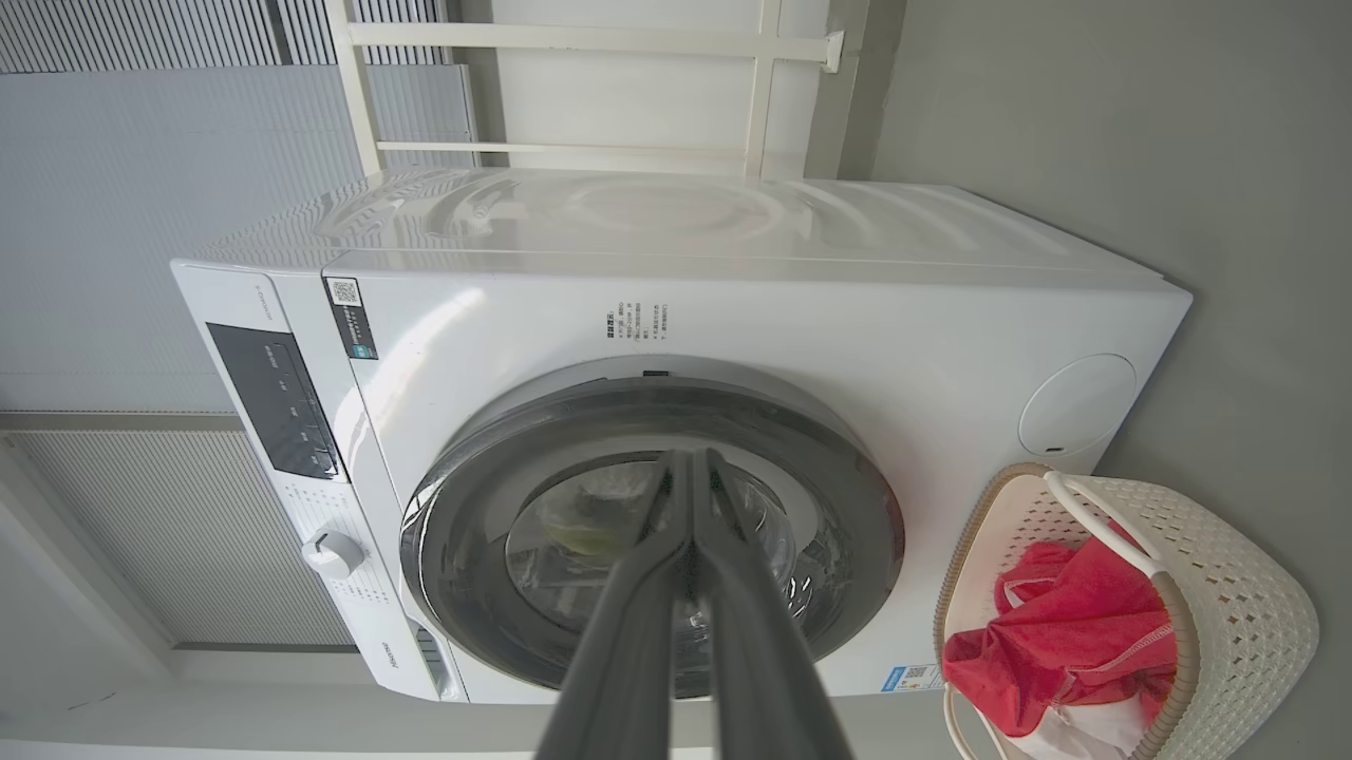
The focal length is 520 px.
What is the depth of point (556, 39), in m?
0.89
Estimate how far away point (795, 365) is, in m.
0.39
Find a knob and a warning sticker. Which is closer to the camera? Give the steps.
Knob: pixel (331, 552), depth ≈ 49.6 cm
Warning sticker: pixel (636, 320), depth ≈ 37.1 cm
Compare the depths: 37.1 < 49.6
Closer: warning sticker
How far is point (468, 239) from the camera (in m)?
0.43
